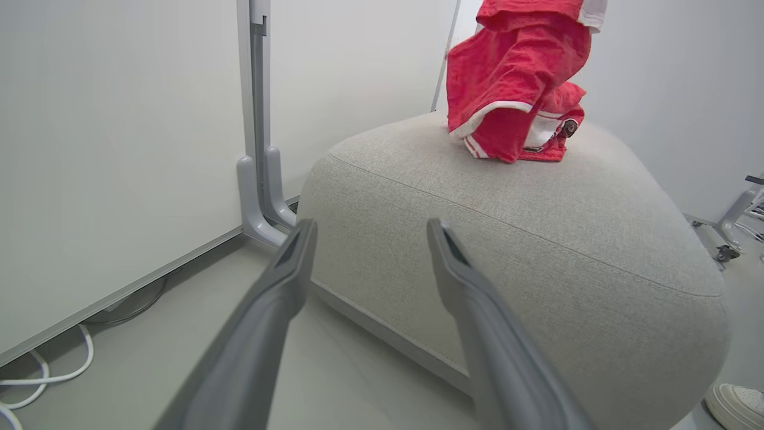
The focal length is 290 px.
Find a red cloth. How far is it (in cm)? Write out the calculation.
Position in the image: (513, 64)
Edges: (447, 81), (565, 81)
Size in pixels = 565 - 447 = 118 px
True size ≈ 15.1 cm
Distance from the camera = focal length × true size / size in pixels = 290 × 15.1 / 118 = 37.1 cm
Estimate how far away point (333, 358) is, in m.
0.505
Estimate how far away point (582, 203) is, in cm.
33.9
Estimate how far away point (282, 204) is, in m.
0.735
